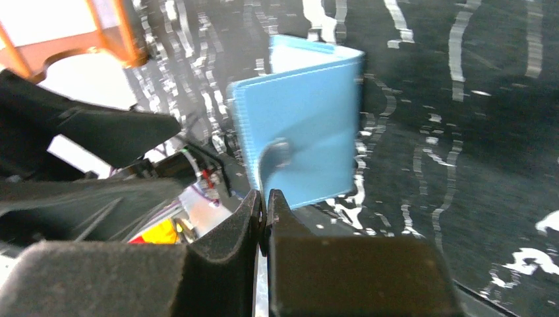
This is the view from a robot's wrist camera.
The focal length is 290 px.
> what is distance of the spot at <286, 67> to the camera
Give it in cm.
Approximately 21.6 centimeters.
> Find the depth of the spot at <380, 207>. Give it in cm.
It's roughly 21.9 centimeters from the lens.
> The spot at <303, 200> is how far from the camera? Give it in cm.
That's 21.3 centimeters.
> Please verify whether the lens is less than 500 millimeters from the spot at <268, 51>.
yes
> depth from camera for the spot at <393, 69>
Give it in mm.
The camera is 160 millimeters from the spot at <393, 69>.
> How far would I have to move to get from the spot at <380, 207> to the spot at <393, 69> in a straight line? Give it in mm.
They're about 105 millimeters apart.
